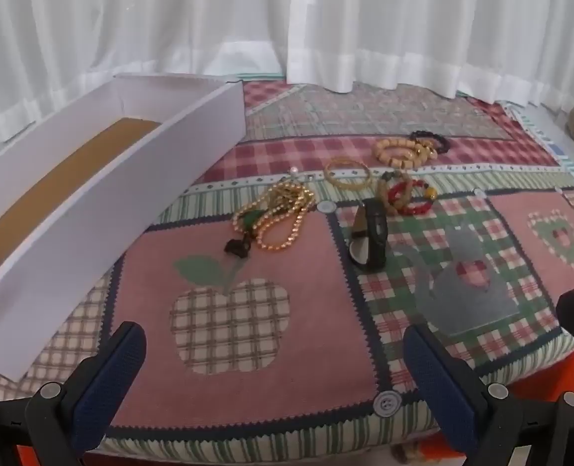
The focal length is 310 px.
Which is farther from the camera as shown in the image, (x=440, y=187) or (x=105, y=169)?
(x=440, y=187)

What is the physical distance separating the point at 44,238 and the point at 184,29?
0.60m

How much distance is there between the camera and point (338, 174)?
41.7 centimetres

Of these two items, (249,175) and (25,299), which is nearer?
(25,299)

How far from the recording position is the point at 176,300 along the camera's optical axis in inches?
11.01

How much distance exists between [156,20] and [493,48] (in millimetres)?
834

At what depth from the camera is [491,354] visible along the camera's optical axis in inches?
8.99

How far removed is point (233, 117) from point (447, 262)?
0.35 m

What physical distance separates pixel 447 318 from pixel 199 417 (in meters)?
0.24

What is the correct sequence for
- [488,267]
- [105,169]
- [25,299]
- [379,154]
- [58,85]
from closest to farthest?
[25,299]
[105,169]
[488,267]
[379,154]
[58,85]

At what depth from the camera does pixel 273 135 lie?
48.7 centimetres

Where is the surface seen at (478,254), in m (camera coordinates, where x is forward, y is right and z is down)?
(0.320, 0.232, 0.025)

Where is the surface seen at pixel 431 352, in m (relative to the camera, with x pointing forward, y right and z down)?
(0.083, 0.046, 0.037)

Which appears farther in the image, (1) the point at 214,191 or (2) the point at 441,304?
(1) the point at 214,191

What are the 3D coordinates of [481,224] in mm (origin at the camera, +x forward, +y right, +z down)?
(354, 263, -12)

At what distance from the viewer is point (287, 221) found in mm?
354

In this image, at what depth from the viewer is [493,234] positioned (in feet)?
1.12

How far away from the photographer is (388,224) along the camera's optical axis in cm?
35.1

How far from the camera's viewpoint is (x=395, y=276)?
0.986ft

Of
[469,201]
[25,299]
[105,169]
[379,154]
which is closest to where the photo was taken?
[25,299]

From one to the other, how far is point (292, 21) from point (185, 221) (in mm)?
508

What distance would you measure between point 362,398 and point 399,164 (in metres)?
0.33

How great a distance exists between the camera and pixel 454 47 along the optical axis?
1.850ft
